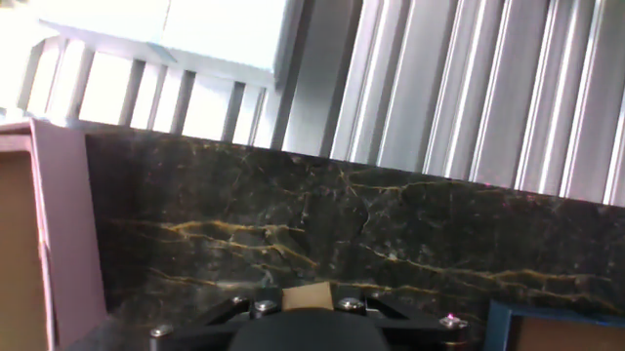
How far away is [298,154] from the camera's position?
35.4 centimetres

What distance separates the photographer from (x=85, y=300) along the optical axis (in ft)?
1.00

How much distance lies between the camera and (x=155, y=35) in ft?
0.96

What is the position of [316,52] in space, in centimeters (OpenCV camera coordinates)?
(0.1, -9.7, 36.0)

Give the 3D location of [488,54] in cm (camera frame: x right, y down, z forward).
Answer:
(14.5, -9.8, 36.9)

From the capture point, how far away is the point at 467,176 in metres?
0.36

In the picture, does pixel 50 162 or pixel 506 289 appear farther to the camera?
pixel 506 289

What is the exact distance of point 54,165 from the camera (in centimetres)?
28.8

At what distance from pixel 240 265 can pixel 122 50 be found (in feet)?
0.61

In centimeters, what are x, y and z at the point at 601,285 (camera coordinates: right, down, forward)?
(23.5, 9.4, 36.4)

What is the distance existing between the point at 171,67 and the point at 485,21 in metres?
0.26

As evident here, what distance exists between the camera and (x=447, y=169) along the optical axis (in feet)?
1.19

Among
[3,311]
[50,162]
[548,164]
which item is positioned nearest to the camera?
[50,162]

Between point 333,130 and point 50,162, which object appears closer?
point 50,162

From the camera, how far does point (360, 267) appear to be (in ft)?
1.16

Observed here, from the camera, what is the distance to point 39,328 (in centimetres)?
31.8

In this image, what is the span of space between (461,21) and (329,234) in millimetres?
208

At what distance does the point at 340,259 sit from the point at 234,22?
194 mm

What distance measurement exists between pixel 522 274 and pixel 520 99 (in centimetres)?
14.4

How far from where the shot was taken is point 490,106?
0.37 metres

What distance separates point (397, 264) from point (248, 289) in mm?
120

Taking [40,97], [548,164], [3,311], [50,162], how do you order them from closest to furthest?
1. [50,162]
2. [3,311]
3. [40,97]
4. [548,164]

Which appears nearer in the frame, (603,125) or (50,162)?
(50,162)
